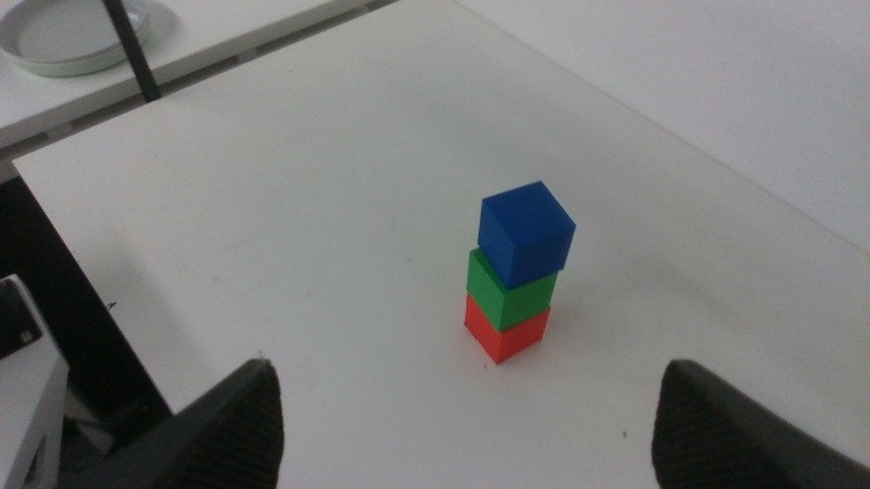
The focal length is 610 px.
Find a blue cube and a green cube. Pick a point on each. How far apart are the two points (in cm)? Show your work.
Blue cube: pixel (526, 224), depth ≈ 42.4 cm
Green cube: pixel (509, 304), depth ≈ 46.8 cm
Difference in the image plane ≈ 6.0 cm
Depth difference = 46.8 − 42.4 = 4.4 cm
Distance = √(difference in the image plane² + depth difference²) = √(6.0² + 4.4²) = 7.4 cm
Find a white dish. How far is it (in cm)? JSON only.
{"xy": [59, 38], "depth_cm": 78.9}
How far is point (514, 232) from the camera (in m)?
0.419
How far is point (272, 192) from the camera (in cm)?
64.4
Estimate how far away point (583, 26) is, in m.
0.744
